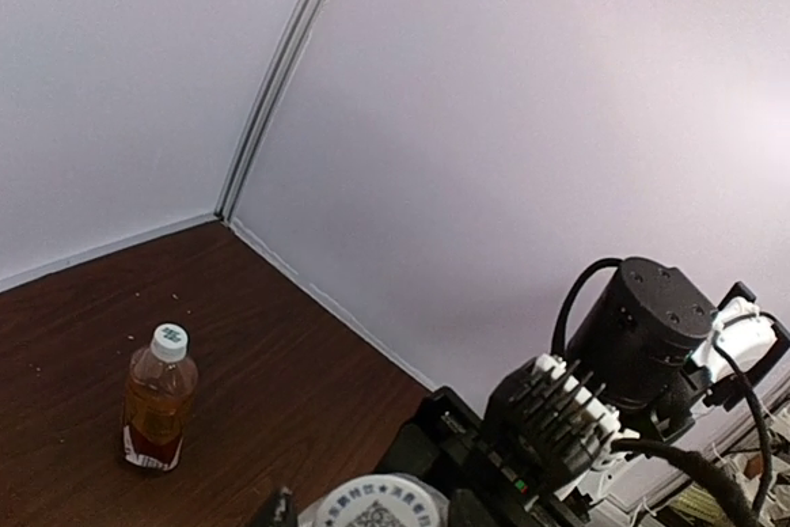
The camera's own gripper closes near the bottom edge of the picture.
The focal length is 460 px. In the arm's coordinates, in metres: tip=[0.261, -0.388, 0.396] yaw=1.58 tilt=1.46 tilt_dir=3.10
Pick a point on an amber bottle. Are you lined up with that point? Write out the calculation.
Amber bottle: pixel (159, 404)
Going straight down, the gripper lands at: (372, 511)
Offset right in the image ≈ -0.087 m
Offset up in the image ≈ 0.199 m
Image right, in the arm's axes = (cos(yaw), sin(yaw)) = (cos(1.58), sin(1.58)) = (-0.009, 1.000)
Image up, in the arm's axes = (-sin(yaw), cos(yaw)) = (-1.000, -0.009)
Move = offset right * image right + offset up * image up = -0.087 * (-0.009, 1.000) + 0.199 * (-1.000, -0.009) = (-0.198, -0.089) m
Target = tip + move = (0.261, -0.388) + (-0.198, -0.089) = (0.063, -0.477) m
Distance to move = sqrt((-0.198)^2 + (-0.089)^2) = 0.217 m
Lined up (within 0.02 m)? 0.217 >= 0.02, so no
